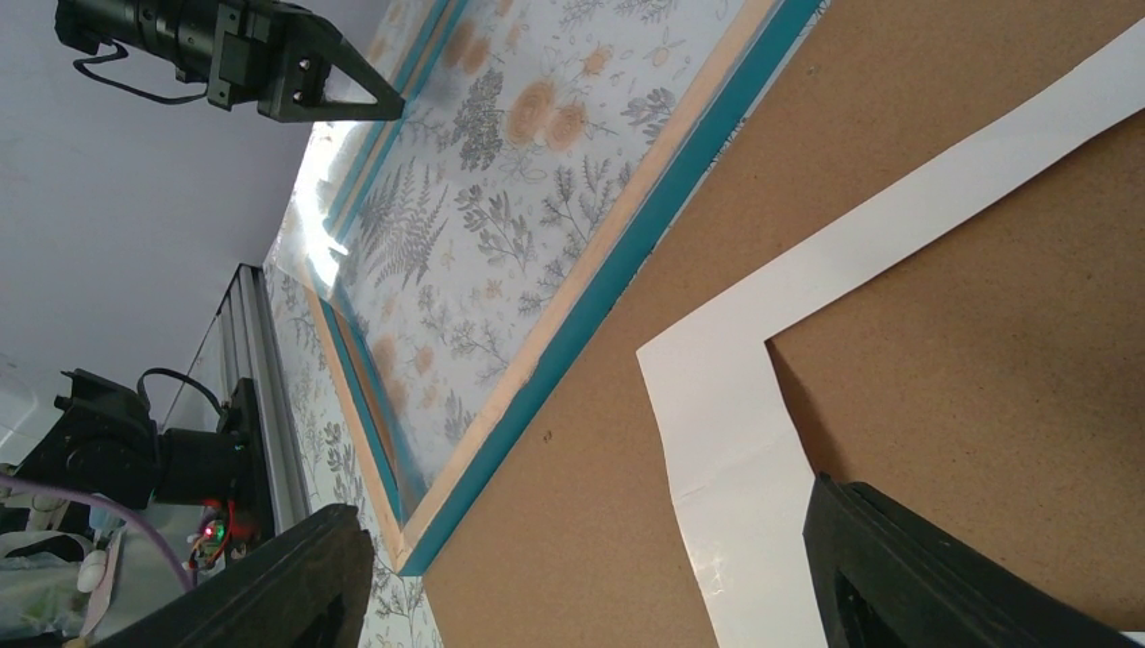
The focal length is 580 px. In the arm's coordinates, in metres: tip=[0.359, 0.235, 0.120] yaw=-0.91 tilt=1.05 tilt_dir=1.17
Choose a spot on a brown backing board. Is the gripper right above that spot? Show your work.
Brown backing board: at (964, 377)
Going straight down, the gripper lands at: (827, 556)
Error right in the picture ≈ 0.045 m
Error up in the picture ≈ 0.043 m
Picture right, in the arm's axes = (cos(yaw), sin(yaw)) = (cos(-0.91), sin(-0.91)) = (0.614, -0.790)
Picture up, in the arm's axes = (-sin(yaw), cos(yaw)) = (0.790, 0.614)
Move = error right * picture right + error up * picture up = 0.045 * (0.614, -0.790) + 0.043 * (0.790, 0.614) = (0.062, -0.009) m
Goal = tip + move = (0.359, 0.235) + (0.062, -0.009) = (0.421, 0.226) m
Length of the move = sqrt(0.062^2 + (-0.009)^2) = 0.063 m
Lined up (within 0.02 m)? 0.063 >= 0.02, so no
